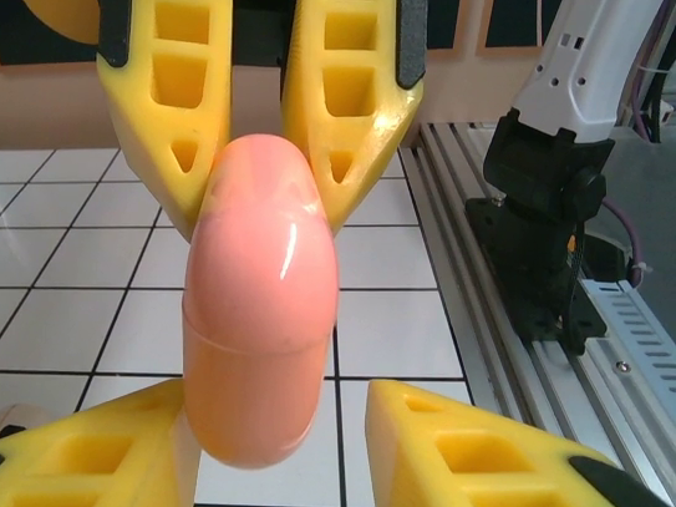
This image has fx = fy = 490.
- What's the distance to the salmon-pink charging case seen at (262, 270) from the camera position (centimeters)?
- 6.2 cm.
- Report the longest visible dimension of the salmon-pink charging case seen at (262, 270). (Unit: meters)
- 0.055 m.
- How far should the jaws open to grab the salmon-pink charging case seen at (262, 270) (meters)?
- 0.021 m.
